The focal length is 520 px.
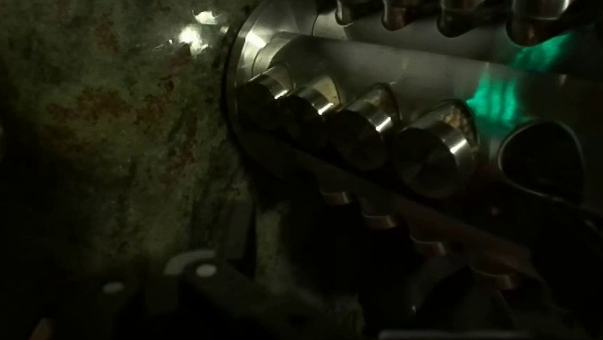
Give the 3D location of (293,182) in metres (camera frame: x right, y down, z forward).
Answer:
(-0.009, 0.013, 0.546)

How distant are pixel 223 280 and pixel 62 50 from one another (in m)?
0.335

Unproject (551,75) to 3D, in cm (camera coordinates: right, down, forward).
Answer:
(12.9, -4.9, 26.9)

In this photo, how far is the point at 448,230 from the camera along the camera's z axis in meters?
0.342

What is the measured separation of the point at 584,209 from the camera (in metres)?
0.239

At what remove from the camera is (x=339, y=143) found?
344 millimetres

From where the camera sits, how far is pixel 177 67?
1.437ft

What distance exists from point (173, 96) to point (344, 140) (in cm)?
17.8

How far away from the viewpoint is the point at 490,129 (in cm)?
27.6

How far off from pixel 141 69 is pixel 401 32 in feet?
0.687

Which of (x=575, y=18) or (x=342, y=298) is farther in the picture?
(x=342, y=298)

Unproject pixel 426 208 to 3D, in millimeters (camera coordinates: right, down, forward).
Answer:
(81, 25, 338)

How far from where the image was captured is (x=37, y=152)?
0.391 m

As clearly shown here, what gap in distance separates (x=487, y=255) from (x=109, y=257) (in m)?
0.310

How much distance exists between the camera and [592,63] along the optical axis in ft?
0.916

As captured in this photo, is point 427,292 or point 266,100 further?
point 427,292

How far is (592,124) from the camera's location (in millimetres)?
238

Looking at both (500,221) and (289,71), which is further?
(289,71)

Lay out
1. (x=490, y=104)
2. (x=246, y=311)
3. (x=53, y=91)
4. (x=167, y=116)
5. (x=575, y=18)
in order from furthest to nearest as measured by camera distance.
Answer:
(x=167, y=116) → (x=53, y=91) → (x=575, y=18) → (x=490, y=104) → (x=246, y=311)

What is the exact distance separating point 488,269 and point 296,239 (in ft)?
0.845

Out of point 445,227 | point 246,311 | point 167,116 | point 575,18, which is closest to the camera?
point 246,311

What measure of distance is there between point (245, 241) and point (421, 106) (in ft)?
0.662

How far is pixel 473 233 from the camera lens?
317 millimetres
